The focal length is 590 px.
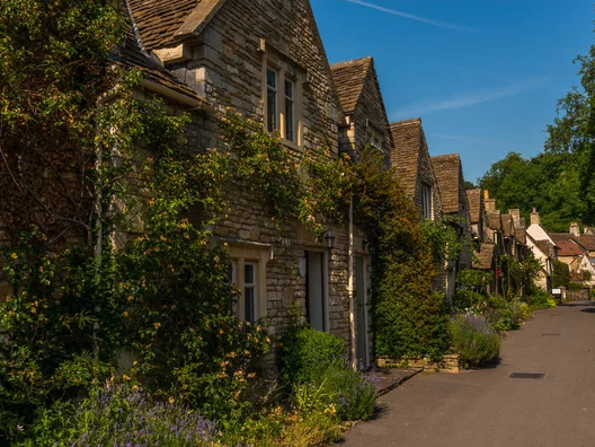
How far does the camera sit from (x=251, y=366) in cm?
915

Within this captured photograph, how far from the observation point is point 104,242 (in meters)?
6.69

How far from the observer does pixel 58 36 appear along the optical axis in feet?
21.8

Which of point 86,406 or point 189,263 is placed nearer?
point 86,406

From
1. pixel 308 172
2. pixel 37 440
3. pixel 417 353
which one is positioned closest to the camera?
pixel 37 440

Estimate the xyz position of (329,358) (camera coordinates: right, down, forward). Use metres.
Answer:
(0.55, 2.30, 10.00)

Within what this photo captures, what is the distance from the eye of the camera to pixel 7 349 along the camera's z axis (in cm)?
569

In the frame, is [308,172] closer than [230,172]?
No

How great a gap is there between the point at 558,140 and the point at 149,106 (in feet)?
94.2

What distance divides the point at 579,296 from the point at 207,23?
199 ft

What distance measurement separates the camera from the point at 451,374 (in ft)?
46.8

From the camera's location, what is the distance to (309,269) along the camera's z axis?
12488mm

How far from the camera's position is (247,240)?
373 inches

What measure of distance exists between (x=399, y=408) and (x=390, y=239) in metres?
5.05

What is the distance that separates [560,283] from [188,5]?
62.9 metres

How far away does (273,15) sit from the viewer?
36.2 feet

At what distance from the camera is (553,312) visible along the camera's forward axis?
37.8m

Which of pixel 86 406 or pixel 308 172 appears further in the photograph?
pixel 308 172

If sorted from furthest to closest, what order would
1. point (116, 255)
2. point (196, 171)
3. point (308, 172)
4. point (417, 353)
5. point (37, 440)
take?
point (417, 353)
point (308, 172)
point (196, 171)
point (116, 255)
point (37, 440)

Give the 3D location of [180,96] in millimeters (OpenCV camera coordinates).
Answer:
(-1574, -1711, 7881)

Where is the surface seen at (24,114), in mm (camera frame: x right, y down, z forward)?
(-2685, -1069, 5719)

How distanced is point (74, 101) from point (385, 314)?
10114mm

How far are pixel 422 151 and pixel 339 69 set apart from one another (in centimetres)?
601
